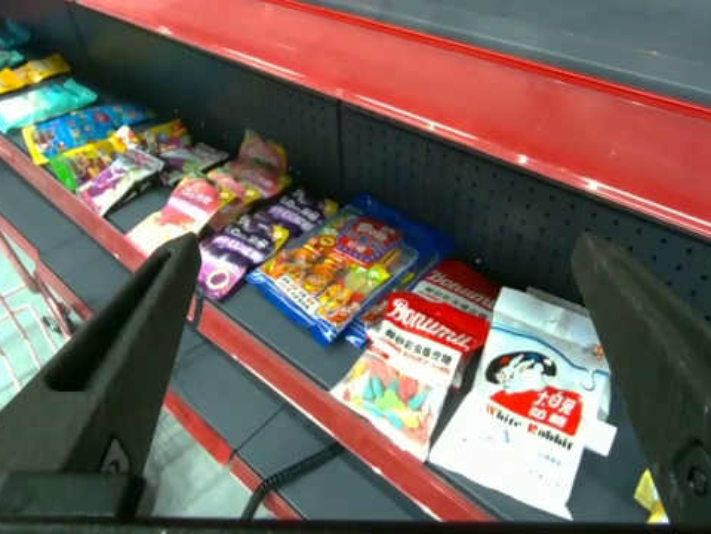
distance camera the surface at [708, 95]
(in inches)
About 6.8 in.
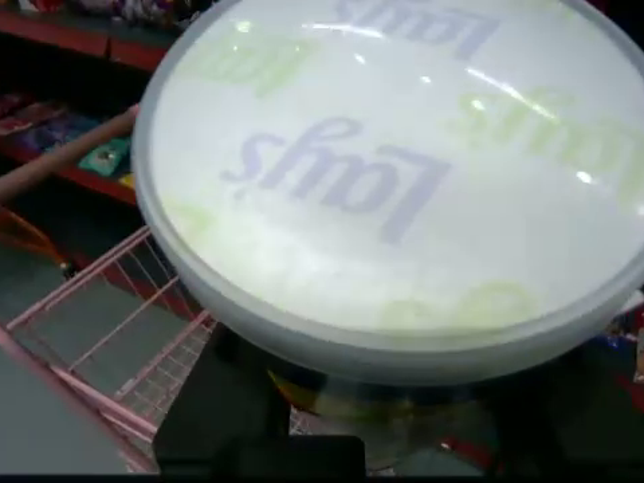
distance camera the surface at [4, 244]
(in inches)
About 65.7 in.
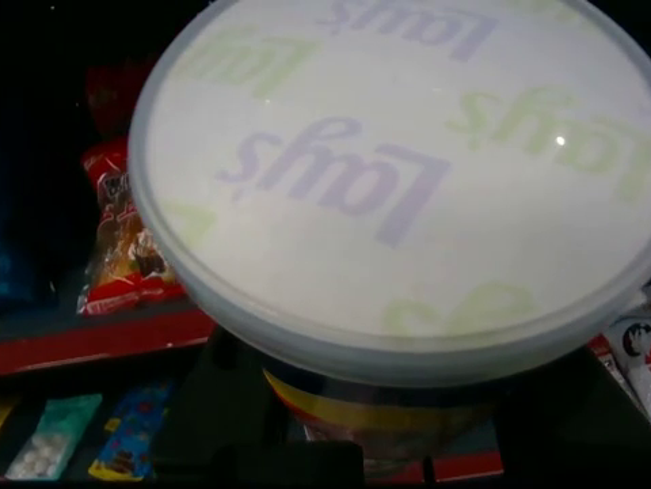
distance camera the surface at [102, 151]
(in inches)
About 24.8 in.
